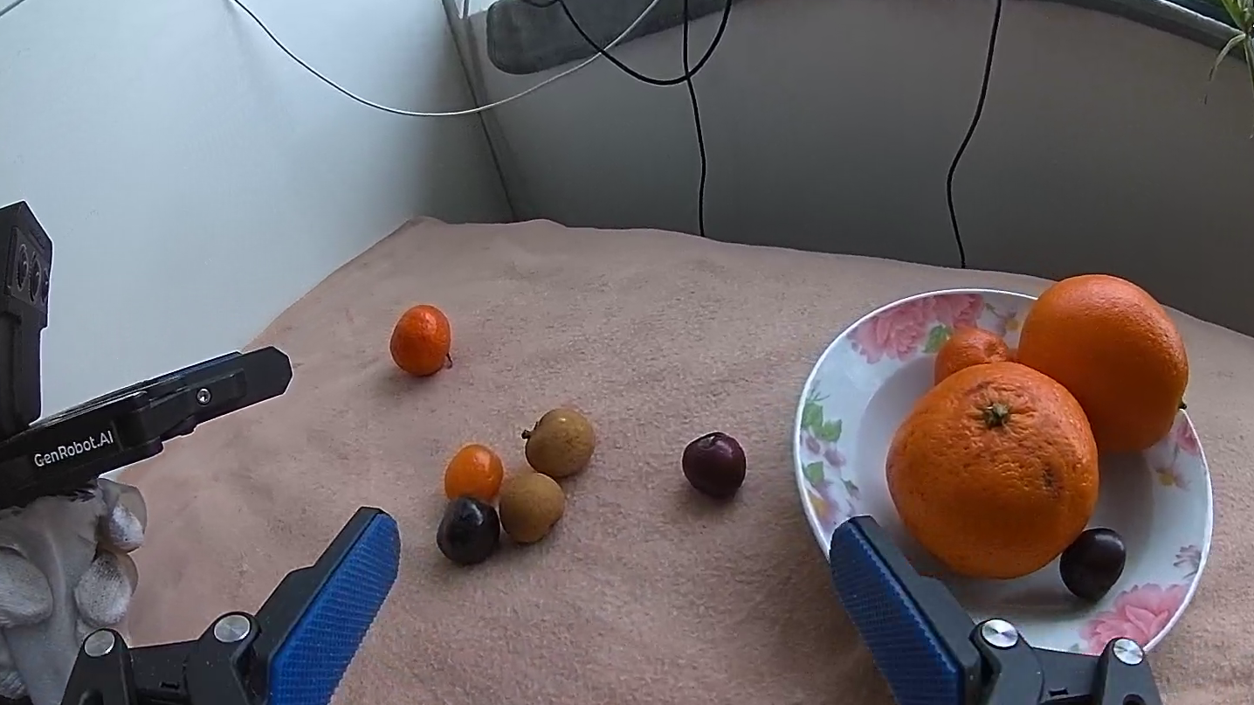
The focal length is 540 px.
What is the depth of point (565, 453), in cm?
21.8
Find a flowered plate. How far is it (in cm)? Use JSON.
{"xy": [871, 376], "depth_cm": 20.0}
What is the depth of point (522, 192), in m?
0.612
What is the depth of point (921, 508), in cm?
13.5
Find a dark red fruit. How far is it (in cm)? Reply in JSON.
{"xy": [716, 462], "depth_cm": 19.7}
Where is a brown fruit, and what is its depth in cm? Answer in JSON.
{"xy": [531, 498], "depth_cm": 20.0}
